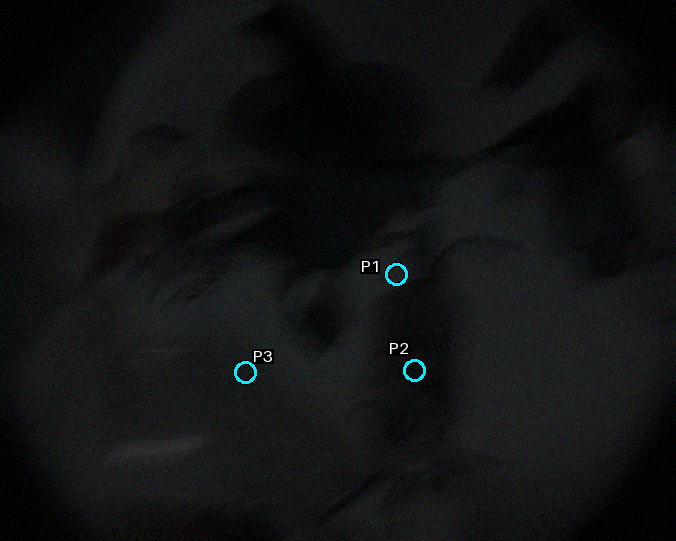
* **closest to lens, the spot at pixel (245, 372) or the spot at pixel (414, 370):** spot at pixel (414, 370)
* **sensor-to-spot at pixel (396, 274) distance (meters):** 1.2
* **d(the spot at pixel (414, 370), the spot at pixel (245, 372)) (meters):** 3.9
